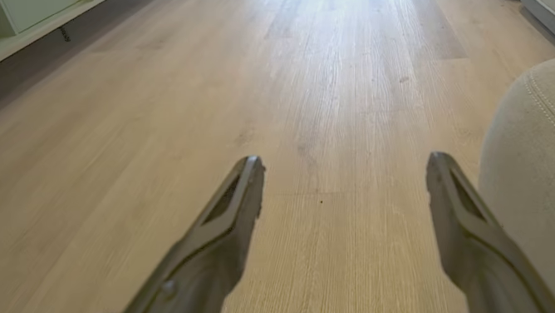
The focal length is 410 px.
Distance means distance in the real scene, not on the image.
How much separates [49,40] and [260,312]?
1.846 m

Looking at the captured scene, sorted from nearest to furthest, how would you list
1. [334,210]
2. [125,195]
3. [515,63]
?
[334,210], [125,195], [515,63]

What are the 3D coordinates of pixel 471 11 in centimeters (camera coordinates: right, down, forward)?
(77.7, -57.7, 151.0)

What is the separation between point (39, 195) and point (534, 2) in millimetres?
1569

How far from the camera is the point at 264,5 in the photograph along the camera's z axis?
6.552 ft

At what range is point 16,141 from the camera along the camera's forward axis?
49.75 inches

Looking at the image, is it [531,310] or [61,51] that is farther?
[61,51]

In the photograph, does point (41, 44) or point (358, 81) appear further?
point (41, 44)

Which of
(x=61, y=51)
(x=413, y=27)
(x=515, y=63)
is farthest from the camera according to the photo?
(x=61, y=51)

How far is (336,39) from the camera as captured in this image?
149.6 centimetres

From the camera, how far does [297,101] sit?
1172mm

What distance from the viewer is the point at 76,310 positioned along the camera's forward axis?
2.467 feet

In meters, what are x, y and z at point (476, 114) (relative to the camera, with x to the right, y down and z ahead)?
(0.493, -0.099, 0.964)

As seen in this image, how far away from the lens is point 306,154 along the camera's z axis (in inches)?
38.04

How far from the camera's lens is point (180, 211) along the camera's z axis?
898mm

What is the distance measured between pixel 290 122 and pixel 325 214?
0.350m

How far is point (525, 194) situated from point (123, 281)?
0.661 meters

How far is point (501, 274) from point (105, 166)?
1107 millimetres

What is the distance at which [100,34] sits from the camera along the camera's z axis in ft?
6.431

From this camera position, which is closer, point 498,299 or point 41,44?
point 498,299

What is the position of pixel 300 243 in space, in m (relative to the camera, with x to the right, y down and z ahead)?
(0.043, 0.153, 0.761)

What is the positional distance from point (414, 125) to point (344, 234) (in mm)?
371

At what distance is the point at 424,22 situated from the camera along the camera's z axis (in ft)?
4.924
